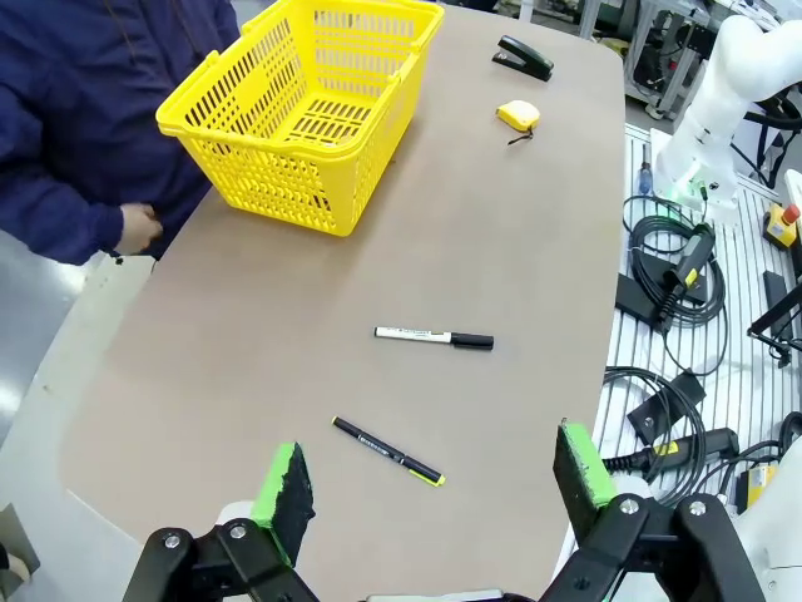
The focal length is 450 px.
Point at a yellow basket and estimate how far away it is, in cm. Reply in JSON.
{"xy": [293, 118], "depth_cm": 69.0}
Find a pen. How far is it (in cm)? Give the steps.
Position in the image: (419, 469)
Endpoints: (332, 419), (443, 483)
Apparent size = sqrt((443 - 332)**2 + (483 - 419)**2) = 128 px
Actual size ~ 13.5 cm
Depth = focal length * actual size / apparent size = 450 * 13.5 / 128 = 47.5 cm
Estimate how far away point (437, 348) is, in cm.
51.7
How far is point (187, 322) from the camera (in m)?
0.529
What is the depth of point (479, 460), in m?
0.457
